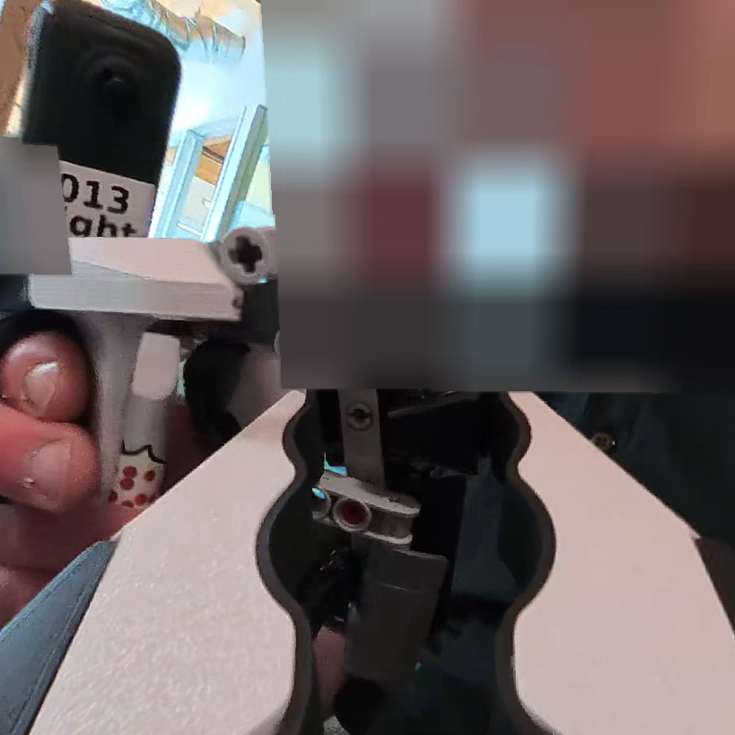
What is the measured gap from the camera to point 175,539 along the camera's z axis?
92mm

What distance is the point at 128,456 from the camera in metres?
0.206

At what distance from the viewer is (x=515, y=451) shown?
112mm

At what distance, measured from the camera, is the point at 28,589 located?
19.9cm

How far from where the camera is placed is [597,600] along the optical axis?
0.079m
